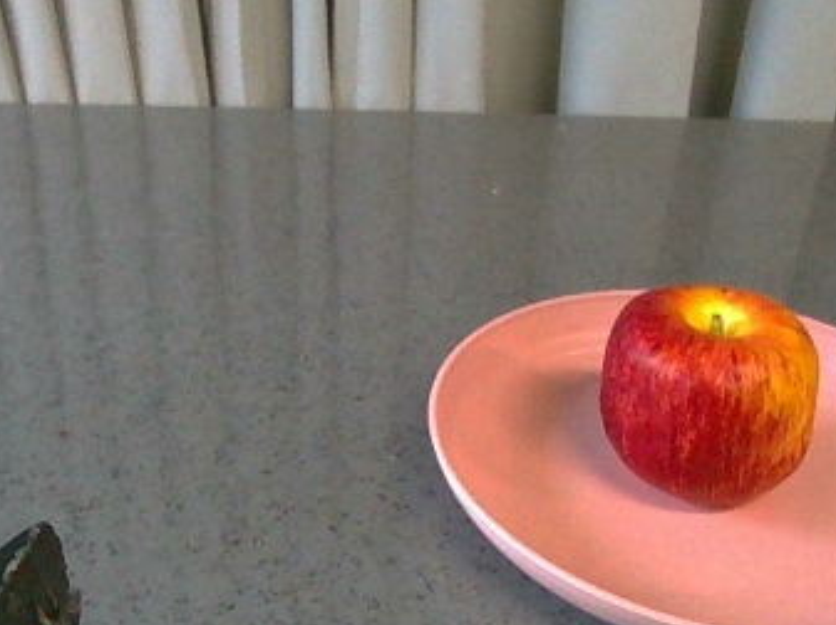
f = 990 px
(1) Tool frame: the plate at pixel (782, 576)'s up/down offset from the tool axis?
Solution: Down 6.0 in.
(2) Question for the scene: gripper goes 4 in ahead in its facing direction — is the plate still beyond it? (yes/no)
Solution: Yes.
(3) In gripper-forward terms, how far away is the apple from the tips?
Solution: Roughly 7.1 in.
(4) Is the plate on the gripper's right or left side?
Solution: Right.
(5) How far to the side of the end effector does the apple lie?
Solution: Right 3.7 in.
